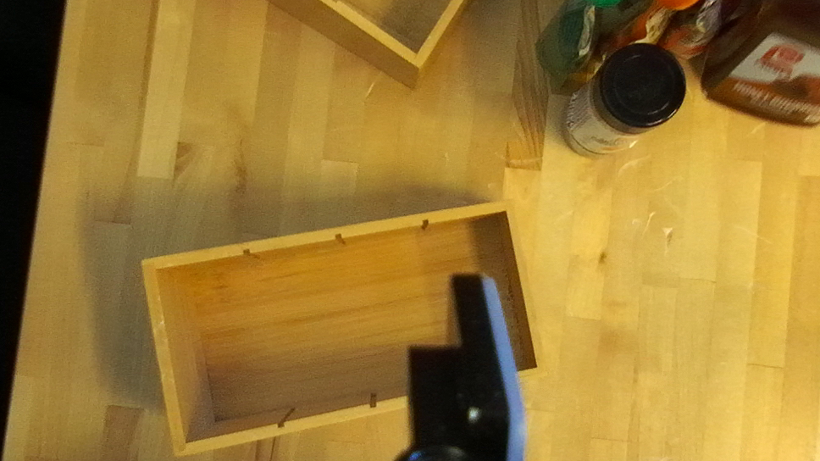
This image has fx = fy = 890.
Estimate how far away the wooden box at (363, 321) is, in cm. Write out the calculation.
Physical span ≈ 26.2 cm
Endpoints: (158, 358), (522, 293)
Span in the image = √((522 − 158)² + (358 − 293)²) = 370 px
Distance = focal length × physical span / span in the image = 890 × 26.2 / 370 = 63.0 cm
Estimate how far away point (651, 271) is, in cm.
68.0
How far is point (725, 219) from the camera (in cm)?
68.2
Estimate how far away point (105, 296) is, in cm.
68.1
